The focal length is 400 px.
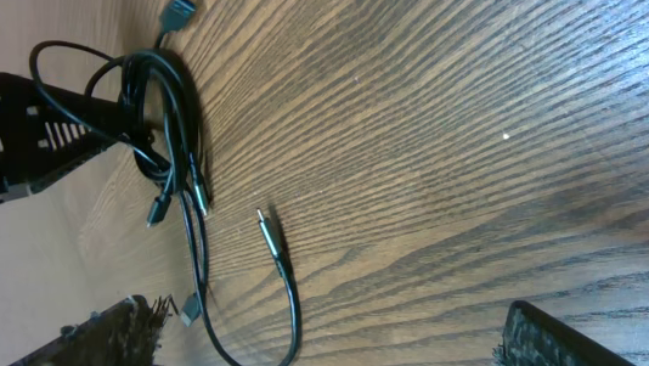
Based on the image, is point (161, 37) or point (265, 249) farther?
point (161, 37)

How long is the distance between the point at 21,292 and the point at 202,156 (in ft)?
2.613

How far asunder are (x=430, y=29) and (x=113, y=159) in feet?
1.463

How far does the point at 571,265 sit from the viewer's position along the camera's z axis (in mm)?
114

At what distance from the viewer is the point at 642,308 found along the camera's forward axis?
0.103 meters

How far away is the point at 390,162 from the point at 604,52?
79mm

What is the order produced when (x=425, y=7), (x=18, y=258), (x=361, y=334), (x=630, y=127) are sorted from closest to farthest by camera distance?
(x=630, y=127) → (x=425, y=7) → (x=361, y=334) → (x=18, y=258)

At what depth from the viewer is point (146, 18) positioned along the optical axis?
296 mm

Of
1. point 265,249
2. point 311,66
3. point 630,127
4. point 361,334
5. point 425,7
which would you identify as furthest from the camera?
point 265,249

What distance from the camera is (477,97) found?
0.122 m

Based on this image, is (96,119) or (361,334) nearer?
(361,334)

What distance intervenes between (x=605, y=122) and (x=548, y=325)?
5.6 cm

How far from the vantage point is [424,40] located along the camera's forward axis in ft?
0.429

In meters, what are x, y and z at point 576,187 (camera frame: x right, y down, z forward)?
(0.071, 0.001, 0.108)

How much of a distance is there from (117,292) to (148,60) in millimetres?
515

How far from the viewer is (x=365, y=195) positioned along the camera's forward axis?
17.1cm

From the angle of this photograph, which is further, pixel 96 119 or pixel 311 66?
pixel 96 119

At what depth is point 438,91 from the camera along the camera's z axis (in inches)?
5.20

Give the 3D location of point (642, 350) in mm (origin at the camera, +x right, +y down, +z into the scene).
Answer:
(87, 46, 106)

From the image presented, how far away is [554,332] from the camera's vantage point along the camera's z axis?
75 mm

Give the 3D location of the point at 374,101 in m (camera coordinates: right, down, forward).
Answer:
(0.020, -0.032, 0.154)

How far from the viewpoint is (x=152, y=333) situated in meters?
0.094

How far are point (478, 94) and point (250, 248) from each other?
0.606ft
